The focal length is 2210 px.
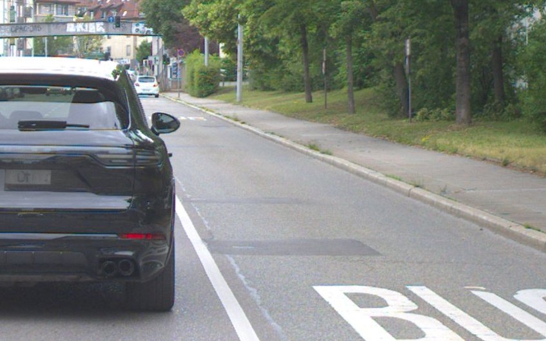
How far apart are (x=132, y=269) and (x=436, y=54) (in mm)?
44260

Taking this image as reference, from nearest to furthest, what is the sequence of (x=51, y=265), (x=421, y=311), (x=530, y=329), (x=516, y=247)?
1. (x=51, y=265)
2. (x=530, y=329)
3. (x=421, y=311)
4. (x=516, y=247)

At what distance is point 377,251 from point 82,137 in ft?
23.7

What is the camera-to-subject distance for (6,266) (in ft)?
43.2

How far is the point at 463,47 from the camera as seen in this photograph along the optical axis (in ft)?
185

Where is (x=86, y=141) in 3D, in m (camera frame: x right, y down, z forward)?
(-1.12, -0.17, 13.30)

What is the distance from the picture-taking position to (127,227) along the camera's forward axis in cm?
1326

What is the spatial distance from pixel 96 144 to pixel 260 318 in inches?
78.2

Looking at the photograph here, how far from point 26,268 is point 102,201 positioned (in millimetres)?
622

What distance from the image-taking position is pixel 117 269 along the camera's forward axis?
13377 millimetres

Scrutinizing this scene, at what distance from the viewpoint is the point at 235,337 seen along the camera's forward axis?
1352cm

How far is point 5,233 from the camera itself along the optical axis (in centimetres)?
1315

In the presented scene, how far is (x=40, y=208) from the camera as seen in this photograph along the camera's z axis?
13212 mm

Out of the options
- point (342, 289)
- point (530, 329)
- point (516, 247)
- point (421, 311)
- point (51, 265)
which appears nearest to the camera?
point (51, 265)

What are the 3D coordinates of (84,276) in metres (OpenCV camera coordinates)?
(-1.14, 0.63, 13.29)

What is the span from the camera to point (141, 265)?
13270 millimetres

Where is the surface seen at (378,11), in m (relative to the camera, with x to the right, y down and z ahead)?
(2.73, -4.12, 57.60)

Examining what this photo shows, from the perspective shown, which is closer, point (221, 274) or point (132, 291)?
point (132, 291)

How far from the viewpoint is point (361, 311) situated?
50.1ft

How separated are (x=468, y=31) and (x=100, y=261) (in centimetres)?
3392

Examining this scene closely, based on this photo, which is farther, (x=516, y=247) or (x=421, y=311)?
(x=516, y=247)

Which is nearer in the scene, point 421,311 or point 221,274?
point 421,311

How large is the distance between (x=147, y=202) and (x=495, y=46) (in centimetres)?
3375
